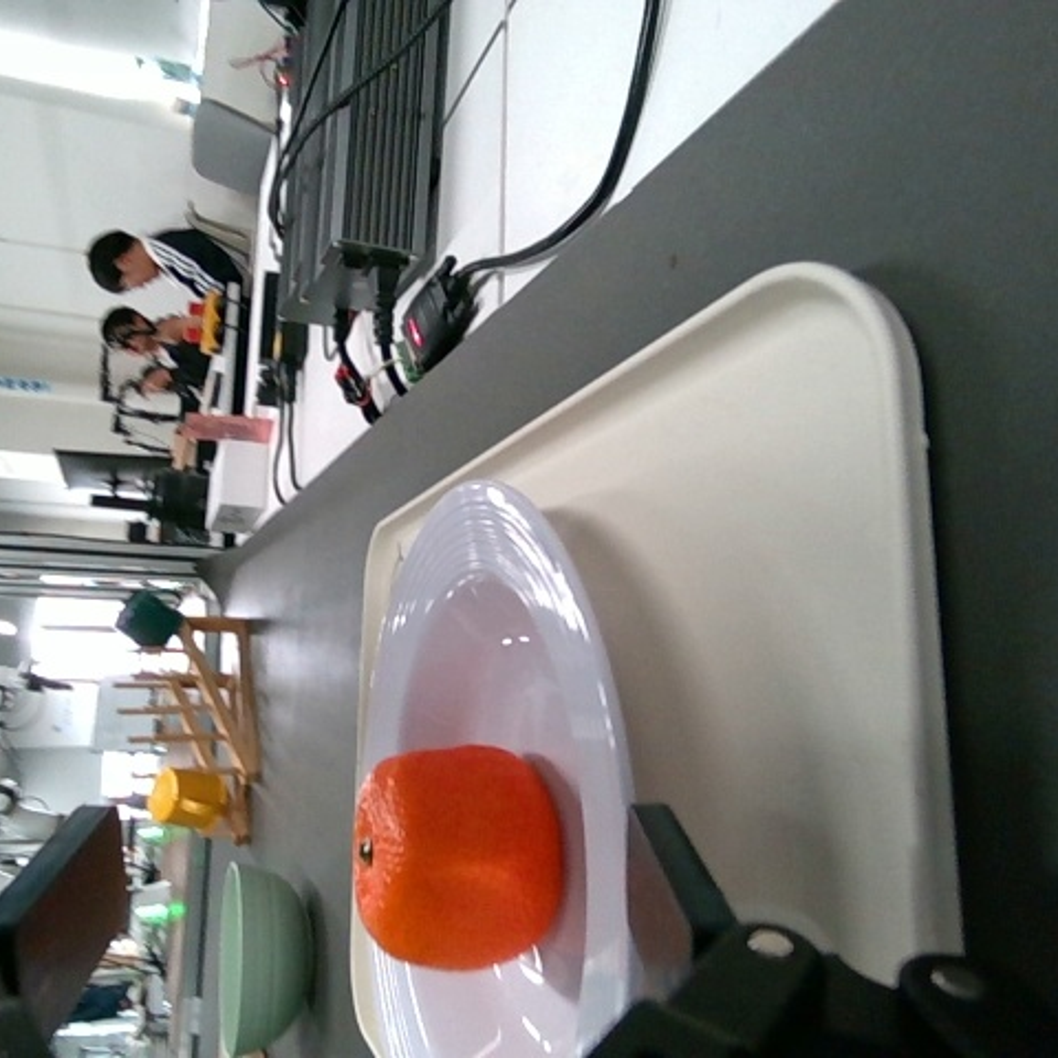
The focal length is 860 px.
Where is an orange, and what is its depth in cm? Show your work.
Pixel: (459, 847)
Edge pixels: (458, 748), (458, 968)
Size in the image = 968 − 748 = 220 px
True size ≈ 6.5 cm
Distance = focal length × true size / size in the image = 860 × 6.5 / 220 = 25.4 cm
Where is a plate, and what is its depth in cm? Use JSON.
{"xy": [492, 660], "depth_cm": 33.4}
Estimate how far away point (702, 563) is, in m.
0.208
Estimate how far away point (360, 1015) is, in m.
0.439
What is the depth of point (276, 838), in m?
0.808
